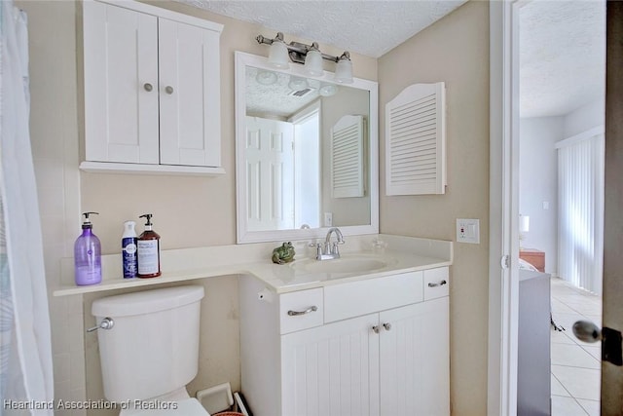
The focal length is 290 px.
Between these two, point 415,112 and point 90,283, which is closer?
point 90,283

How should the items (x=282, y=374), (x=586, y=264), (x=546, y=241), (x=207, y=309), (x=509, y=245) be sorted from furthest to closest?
1. (x=546, y=241)
2. (x=586, y=264)
3. (x=207, y=309)
4. (x=509, y=245)
5. (x=282, y=374)

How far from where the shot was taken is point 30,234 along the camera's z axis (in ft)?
2.81

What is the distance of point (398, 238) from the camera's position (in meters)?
1.84

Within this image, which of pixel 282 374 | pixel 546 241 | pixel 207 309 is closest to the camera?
pixel 282 374

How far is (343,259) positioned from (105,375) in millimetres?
1185

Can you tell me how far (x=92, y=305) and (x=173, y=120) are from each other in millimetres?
809

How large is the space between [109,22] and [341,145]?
1292 mm

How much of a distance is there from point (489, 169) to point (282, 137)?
3.51 feet

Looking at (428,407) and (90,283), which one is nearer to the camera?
(90,283)

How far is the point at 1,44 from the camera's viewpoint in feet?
2.57

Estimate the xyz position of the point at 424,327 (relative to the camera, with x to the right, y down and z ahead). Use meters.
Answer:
(0.55, 0.58, 1.42)

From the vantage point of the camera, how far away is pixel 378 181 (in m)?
2.01

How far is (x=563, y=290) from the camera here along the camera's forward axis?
11.6 feet

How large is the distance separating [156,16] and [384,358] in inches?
68.7

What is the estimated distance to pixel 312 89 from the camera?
1810 millimetres

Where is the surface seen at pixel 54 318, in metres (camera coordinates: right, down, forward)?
(-1.04, 0.44, 1.18)

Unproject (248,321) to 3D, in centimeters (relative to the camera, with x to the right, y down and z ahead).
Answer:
(-30, 54, 142)

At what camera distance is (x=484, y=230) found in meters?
1.37

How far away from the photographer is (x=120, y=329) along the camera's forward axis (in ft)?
3.71

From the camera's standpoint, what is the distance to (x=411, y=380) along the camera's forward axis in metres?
1.38

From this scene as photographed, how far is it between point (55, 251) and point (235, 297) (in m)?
0.79

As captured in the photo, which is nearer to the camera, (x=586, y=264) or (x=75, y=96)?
(x=75, y=96)
